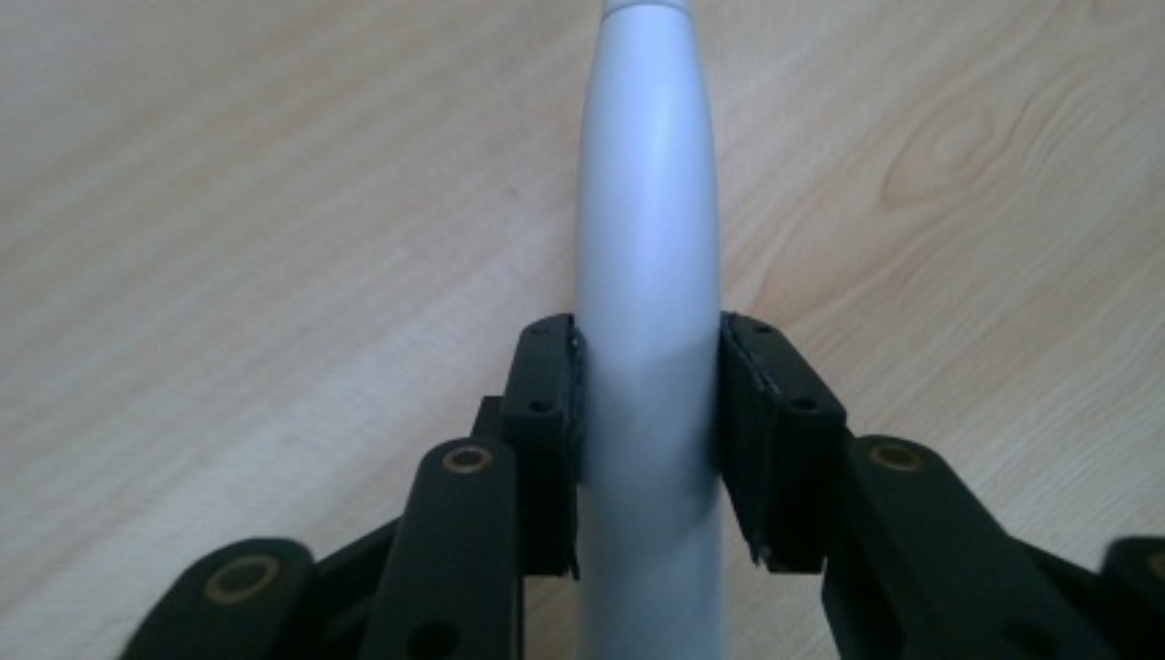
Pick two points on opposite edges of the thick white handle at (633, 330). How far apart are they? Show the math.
Physical size ≈ 2.1 cm
Opposite edges: (583, 330), (715, 330)
Size in the image = 715 − 583 = 132 px
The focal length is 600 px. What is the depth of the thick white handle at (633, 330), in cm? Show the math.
Depth = focal length × physical size ÷ size in the image = 600 × 2.1 ÷ 132 = 9.5 cm
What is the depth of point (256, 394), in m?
0.14
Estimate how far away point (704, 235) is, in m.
0.10
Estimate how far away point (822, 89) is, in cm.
16.8
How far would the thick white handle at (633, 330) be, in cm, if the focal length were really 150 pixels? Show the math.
Depth = focal length × physical size ÷ size in the image = 150 × 2.1 ÷ 132 = 2.4 cm
